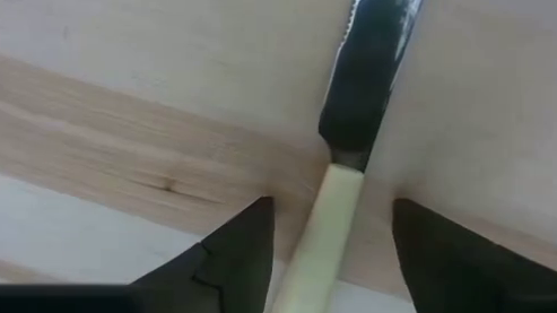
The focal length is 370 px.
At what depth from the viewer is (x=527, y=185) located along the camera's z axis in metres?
0.091

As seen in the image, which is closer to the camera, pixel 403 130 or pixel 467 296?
pixel 467 296

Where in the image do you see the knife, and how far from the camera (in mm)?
[365,66], 86 mm

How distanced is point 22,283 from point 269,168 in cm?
9.5

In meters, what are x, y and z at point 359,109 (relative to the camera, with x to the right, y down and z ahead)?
(0.020, -0.012, 0.089)

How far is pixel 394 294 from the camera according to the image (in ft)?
0.349

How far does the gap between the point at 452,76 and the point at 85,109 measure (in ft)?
0.311

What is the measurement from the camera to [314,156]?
9.6 centimetres

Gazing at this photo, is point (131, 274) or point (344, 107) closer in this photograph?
point (344, 107)

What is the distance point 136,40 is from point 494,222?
0.105 meters

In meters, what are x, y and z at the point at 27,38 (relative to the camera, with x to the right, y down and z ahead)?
(-0.064, -0.030, 0.096)

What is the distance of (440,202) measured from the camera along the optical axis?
0.314 ft

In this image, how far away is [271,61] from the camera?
89 millimetres

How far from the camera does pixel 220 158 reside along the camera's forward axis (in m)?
0.100

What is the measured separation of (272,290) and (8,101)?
0.092 meters

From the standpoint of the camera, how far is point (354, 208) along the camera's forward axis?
0.091m

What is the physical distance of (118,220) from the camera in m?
0.112
